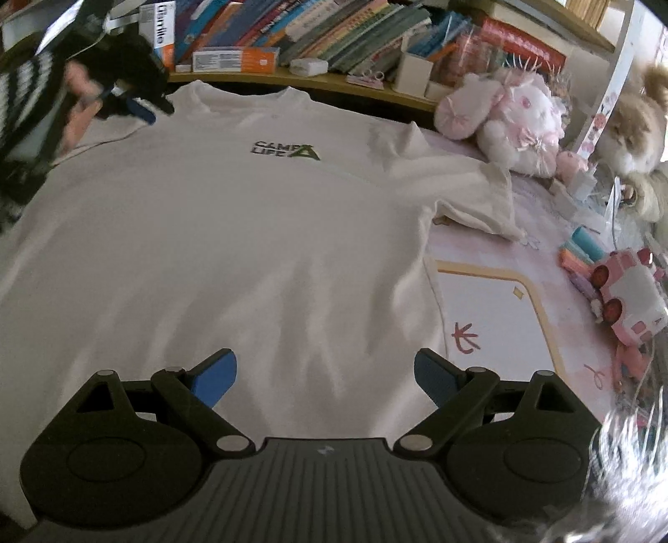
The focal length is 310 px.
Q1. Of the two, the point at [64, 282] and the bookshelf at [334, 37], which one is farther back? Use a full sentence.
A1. In terms of distance to the camera, between the point at [64, 282] and the bookshelf at [334, 37] the larger belongs to the bookshelf at [334, 37].

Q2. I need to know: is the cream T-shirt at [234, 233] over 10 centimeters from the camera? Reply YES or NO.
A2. YES.

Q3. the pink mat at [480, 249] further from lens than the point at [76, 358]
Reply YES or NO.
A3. YES.

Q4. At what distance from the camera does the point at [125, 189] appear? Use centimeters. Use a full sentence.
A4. From the lens, the point at [125, 189] is about 26.3 centimeters away.

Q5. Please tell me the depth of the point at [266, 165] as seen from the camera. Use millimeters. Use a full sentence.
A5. The range from the camera to the point at [266, 165] is 307 millimeters.

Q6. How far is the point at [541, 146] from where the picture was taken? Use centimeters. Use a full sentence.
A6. In camera coordinates, the point at [541, 146] has a depth of 37.1 centimeters.

